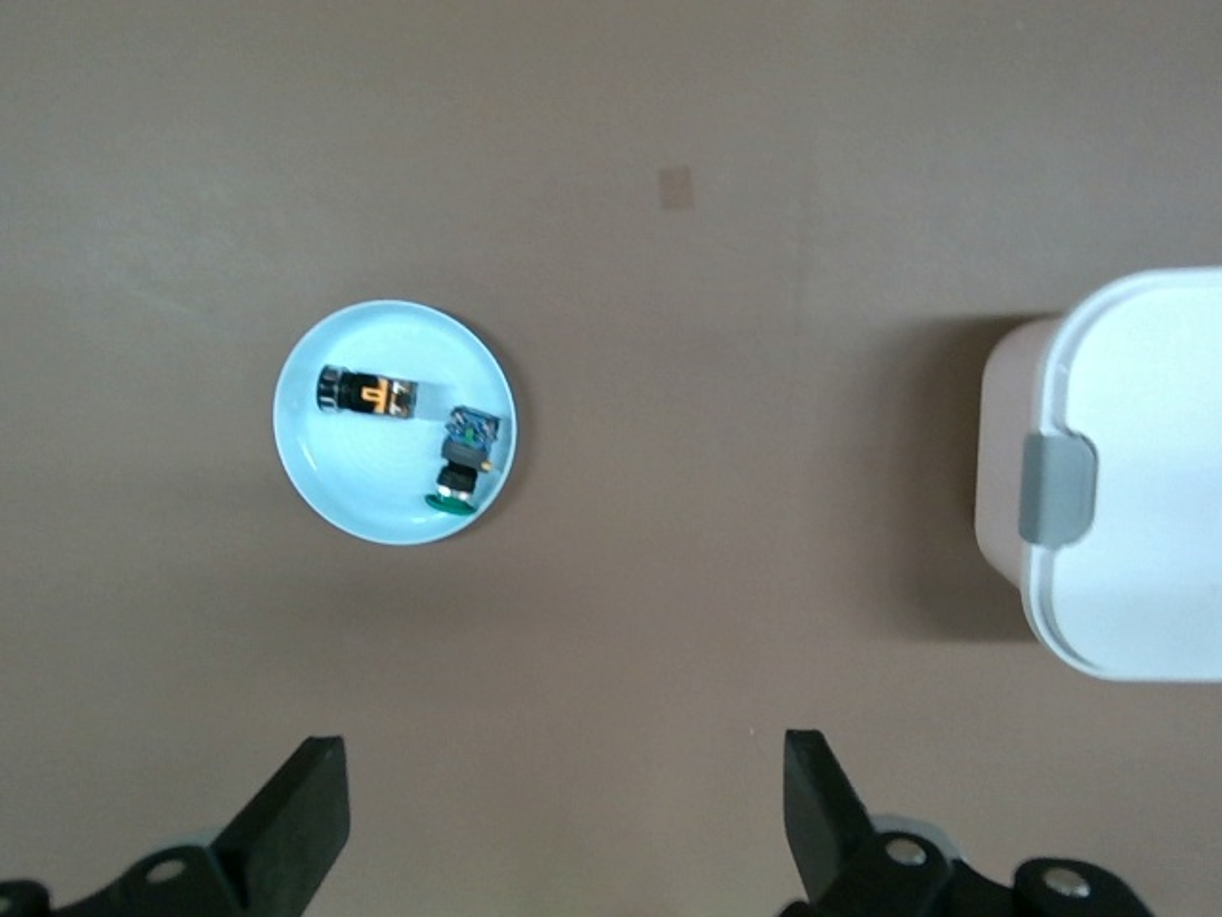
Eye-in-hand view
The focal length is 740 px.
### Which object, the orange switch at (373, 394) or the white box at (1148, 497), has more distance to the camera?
The orange switch is the more distant one.

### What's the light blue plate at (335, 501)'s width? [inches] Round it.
That'd be about 7 inches.

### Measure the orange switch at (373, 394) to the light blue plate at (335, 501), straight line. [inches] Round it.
Around 4 inches.

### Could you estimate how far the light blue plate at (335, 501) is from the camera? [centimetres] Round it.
I'd estimate 58 centimetres.

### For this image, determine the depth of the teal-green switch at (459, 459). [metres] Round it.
Its depth is about 0.54 metres.

